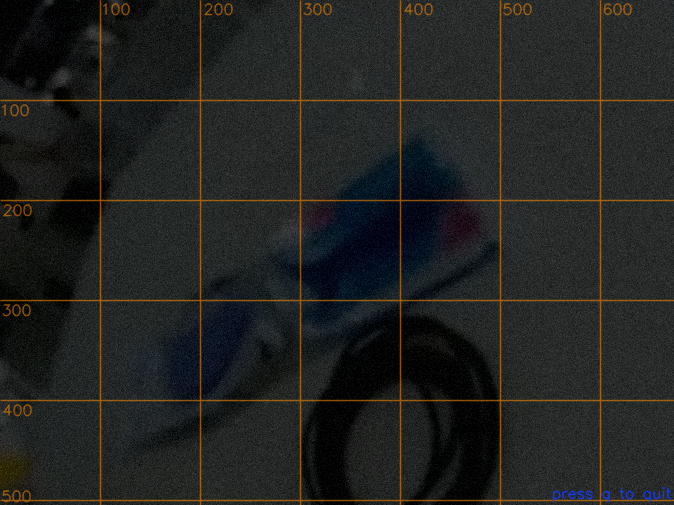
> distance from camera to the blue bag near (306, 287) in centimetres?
30.1 centimeters
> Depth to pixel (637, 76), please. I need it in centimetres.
21.9 centimeters
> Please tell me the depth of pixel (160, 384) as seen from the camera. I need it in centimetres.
40.1 centimeters
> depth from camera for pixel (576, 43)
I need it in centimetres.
26.2 centimeters
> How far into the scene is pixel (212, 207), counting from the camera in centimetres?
53.7 centimeters
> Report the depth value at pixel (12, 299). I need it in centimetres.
409.1 centimeters
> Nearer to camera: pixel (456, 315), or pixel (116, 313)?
pixel (456, 315)
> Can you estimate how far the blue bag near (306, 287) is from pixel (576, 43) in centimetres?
23.0 centimeters
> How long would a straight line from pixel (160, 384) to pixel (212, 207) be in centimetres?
21.4 centimeters
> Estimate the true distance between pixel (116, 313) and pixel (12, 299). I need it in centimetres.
447.3 centimeters
